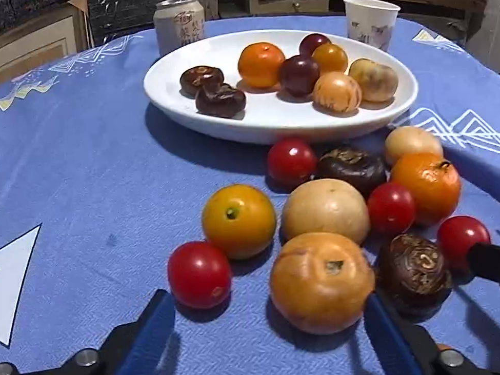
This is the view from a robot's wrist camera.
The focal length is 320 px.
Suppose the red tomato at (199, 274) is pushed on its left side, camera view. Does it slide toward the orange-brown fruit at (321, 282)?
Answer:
yes
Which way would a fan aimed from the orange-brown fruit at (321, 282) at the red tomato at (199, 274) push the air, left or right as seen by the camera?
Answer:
left
